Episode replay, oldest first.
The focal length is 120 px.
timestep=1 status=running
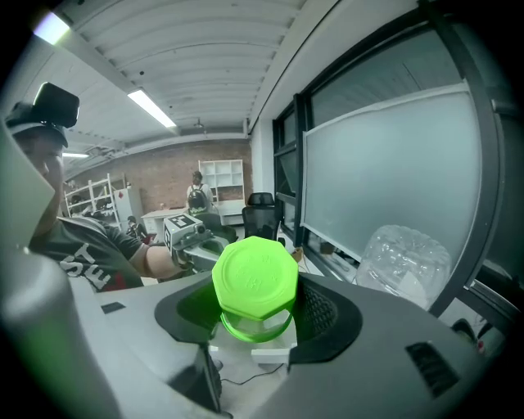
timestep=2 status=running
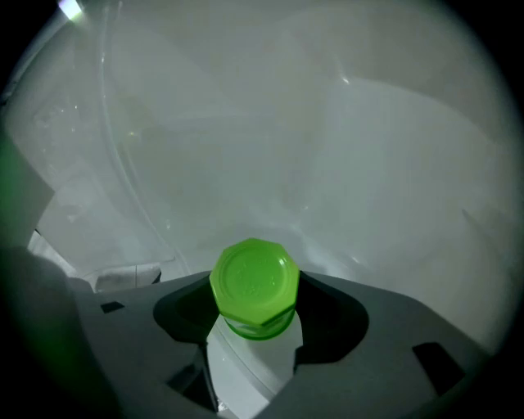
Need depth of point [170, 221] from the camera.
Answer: approx. 38 cm
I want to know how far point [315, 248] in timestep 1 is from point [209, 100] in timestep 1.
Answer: approx. 298 cm
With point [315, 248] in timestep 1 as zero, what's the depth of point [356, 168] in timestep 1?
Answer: approx. -85 cm
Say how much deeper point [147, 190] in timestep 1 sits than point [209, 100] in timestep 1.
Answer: approx. 112 cm
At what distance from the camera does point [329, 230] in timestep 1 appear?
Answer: approx. 123 cm
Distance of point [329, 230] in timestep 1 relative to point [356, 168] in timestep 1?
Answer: approx. 68 cm
